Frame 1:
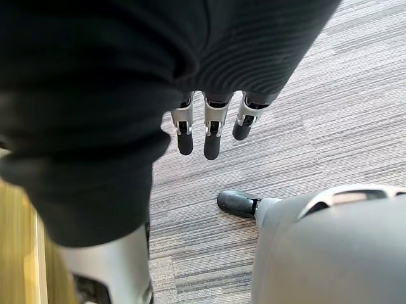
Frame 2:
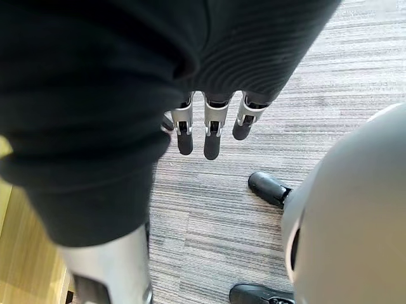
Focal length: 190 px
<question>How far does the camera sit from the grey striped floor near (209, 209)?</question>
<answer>The grey striped floor near (209, 209) sits about 22.2 in away.</answer>
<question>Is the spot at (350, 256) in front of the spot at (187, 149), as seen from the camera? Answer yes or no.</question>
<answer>yes</answer>
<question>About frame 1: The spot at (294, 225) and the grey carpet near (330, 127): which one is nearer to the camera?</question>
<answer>The spot at (294, 225) is in front.</answer>
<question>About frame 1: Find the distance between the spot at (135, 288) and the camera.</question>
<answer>Around 2.5 in.</answer>
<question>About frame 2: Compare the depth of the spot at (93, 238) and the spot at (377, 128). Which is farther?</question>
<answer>The spot at (377, 128) is further away.</answer>
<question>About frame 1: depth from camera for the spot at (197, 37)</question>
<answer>Somewhere near 1.9 in.</answer>
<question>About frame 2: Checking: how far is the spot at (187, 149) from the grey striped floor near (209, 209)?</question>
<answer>It's about 16.7 in.</answer>
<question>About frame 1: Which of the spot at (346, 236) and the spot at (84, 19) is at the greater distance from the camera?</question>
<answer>My answer is the spot at (346, 236).</answer>
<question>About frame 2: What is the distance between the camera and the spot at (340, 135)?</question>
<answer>About 19.3 in from the camera.</answer>
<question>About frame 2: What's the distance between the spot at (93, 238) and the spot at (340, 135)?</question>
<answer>Just about 23.4 in.</answer>
